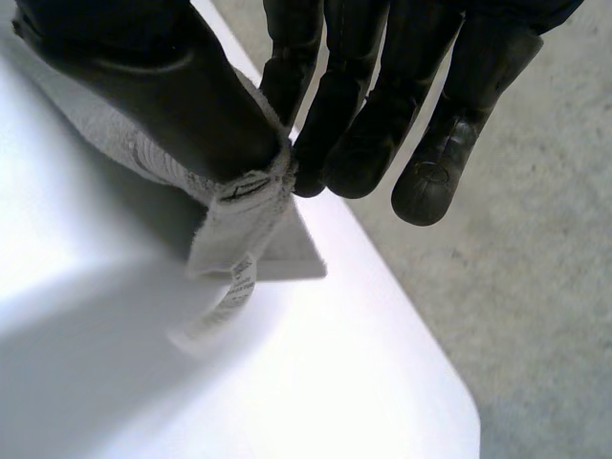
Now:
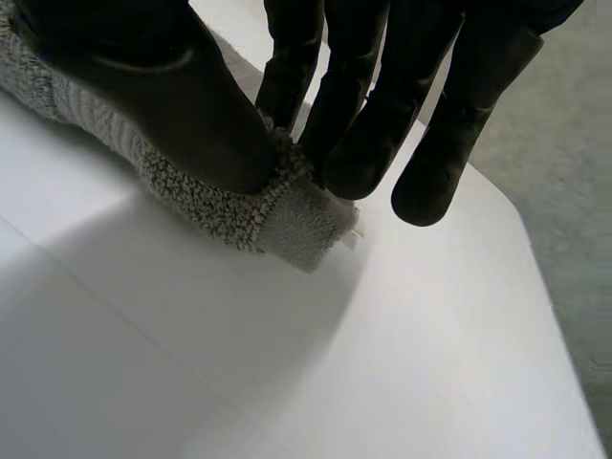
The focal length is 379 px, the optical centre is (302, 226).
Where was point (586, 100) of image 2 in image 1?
[561, 348]
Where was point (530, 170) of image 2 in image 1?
[500, 386]
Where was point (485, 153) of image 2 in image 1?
[464, 356]
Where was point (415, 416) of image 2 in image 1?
out of view
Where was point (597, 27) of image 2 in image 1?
[580, 295]
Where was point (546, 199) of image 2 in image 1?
[509, 416]
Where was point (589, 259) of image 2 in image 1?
out of view
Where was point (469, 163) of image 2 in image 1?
[449, 359]
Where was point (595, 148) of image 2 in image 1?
[560, 391]
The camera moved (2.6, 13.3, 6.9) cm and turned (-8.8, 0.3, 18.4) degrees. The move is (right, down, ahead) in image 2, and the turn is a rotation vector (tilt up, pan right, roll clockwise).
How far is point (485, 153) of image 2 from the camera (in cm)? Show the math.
Same point in image 1: (464, 356)
Lens distortion: small
Corrected for the turn = (464, 356) rotated by (8.8, -0.3, -18.4) degrees = (480, 240)
Parallax in y = 240 - 153 = 87 px
Pixels from centre = 240 - 226 = 14 px
Depth = (focal length × move down - pixels from centre × move ahead) / parallax = (379 × 13.3 - 14 × 6.9) / 87 = (5040.7 - 96.6) / 87 = 4944.1 / 87 = 56.8 cm
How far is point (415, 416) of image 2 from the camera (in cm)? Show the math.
Same point in image 1: out of view, so can't triangulate
Depth by eye ≈ 20.3 cm
